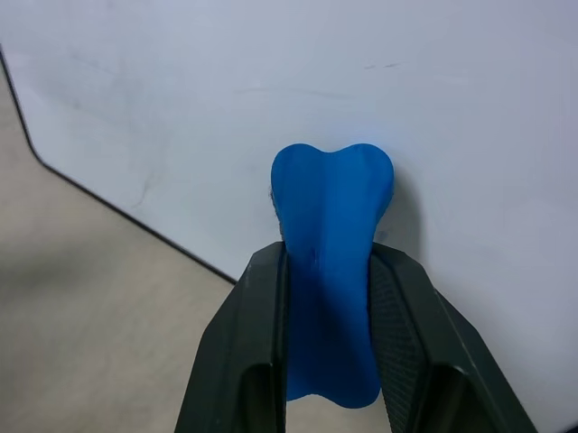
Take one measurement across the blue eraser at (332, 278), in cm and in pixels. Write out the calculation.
Physical span ≈ 6.4 cm
Opposite edges: (332, 152), (332, 400)
Span in pixels = 400 − 152 = 248 px
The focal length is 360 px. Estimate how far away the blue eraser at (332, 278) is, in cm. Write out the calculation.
Distance = focal length × physical span / span in pixels = 360 × 6.4 / 248 = 9.3 cm
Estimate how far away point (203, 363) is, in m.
0.062
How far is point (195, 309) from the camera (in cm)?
16.6
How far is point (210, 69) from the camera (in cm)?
12.1
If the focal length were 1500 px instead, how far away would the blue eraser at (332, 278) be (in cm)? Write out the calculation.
Distance = focal length × physical span / span in pixels = 1500 × 6.4 / 248 = 38.7 cm
